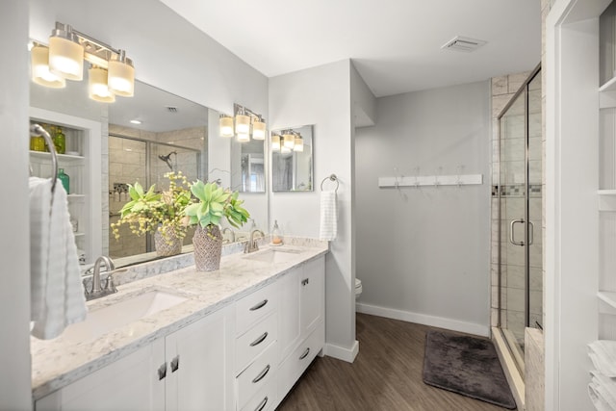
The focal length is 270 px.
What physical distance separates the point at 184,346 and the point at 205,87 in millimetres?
1698

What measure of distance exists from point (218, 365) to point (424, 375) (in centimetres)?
165

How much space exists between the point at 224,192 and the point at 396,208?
6.65ft

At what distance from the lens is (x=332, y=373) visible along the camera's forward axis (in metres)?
2.08

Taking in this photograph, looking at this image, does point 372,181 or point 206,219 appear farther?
point 372,181

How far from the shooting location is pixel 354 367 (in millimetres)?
2170

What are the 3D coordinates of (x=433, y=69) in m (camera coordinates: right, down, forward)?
(1.16, -1.25, 2.45)

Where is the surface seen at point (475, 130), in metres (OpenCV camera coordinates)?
(1.72, -0.77, 2.71)

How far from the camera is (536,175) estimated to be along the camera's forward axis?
70.5 inches

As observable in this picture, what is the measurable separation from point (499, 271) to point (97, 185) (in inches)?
129

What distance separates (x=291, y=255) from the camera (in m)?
2.27

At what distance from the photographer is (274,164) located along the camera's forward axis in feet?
8.64

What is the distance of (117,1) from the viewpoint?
55.4 inches

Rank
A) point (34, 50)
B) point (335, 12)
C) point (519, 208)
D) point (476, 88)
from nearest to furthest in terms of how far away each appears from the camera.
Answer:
point (34, 50) → point (335, 12) → point (519, 208) → point (476, 88)

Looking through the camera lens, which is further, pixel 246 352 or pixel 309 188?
pixel 309 188

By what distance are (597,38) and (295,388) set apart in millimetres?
2544

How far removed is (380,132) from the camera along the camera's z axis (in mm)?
3148

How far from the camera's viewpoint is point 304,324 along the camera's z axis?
1.97 metres

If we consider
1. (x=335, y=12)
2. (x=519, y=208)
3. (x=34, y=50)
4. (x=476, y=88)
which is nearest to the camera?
(x=34, y=50)

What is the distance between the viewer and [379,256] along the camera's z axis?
315 centimetres

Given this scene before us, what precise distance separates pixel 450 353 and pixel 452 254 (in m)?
0.96

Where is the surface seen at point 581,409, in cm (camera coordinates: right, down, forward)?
(117, 87, 113)
